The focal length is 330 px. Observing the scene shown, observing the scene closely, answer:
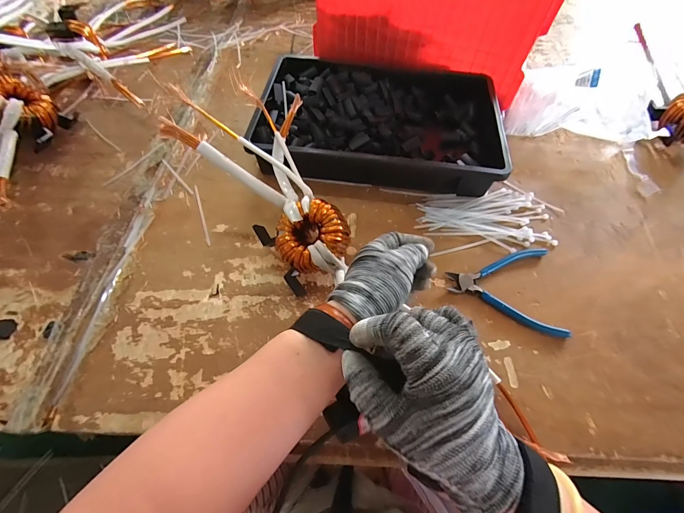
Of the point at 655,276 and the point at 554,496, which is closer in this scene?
the point at 554,496

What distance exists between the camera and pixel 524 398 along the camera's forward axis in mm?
354

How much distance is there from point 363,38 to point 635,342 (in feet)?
2.03

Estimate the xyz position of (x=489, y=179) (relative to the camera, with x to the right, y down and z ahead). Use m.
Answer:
(0.205, -0.106, 0.461)

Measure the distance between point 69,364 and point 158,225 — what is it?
0.19 meters

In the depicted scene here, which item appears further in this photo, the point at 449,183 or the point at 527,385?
the point at 449,183

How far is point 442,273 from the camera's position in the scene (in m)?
0.43

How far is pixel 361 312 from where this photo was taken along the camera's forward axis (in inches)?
10.16

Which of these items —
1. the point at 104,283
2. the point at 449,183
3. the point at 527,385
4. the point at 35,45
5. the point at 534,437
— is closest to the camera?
the point at 534,437

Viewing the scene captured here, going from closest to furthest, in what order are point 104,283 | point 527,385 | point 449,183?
point 527,385, point 104,283, point 449,183

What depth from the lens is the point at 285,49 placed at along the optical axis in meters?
0.71

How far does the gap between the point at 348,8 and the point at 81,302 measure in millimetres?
597

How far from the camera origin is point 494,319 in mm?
399

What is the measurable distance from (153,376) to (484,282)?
400 millimetres

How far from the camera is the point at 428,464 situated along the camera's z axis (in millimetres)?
200

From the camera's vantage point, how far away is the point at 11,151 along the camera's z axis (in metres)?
0.44

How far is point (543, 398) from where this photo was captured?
35.4 centimetres

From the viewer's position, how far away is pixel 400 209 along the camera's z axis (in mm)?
486

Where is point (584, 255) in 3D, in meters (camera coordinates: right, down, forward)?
(0.332, -0.002, 0.454)

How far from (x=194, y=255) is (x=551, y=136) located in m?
0.62

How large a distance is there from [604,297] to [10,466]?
1218 millimetres

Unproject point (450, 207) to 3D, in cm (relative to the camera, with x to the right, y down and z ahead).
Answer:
(15.8, -7.1, 48.5)

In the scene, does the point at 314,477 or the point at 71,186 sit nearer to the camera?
the point at 314,477
